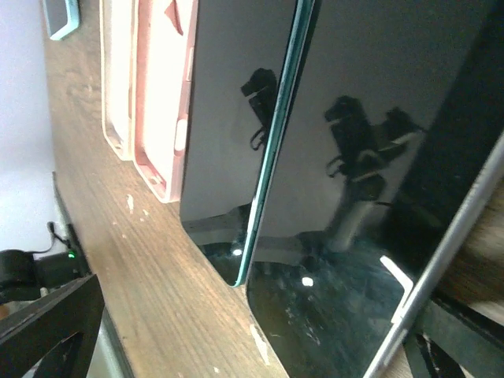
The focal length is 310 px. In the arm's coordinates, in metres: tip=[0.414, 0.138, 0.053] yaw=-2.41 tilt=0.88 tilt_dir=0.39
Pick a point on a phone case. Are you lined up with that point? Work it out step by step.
Phone case: pixel (165, 23)
Going straight down, the gripper lands at: (314, 273)
Offset right in the picture ~ -0.122 m
Offset up in the picture ~ 0.118 m
Picture right, in the arm's axes = (cos(yaw), sin(yaw)) = (cos(-2.41), sin(-2.41)) = (-0.744, -0.668)
Picture up, in the arm's axes = (-sin(yaw), cos(yaw)) = (0.668, -0.744)
Move = offset right * picture right + offset up * picture up = -0.122 * (-0.744, -0.668) + 0.118 * (0.668, -0.744) = (0.170, -0.006) m
Target = tip + move = (0.414, 0.138) + (0.170, -0.006) = (0.584, 0.132) m
Length of the move = sqrt(0.170**2 + (-0.006)**2) = 0.170 m
Lined up (within 0.02 m)? 0.170 >= 0.02, so no
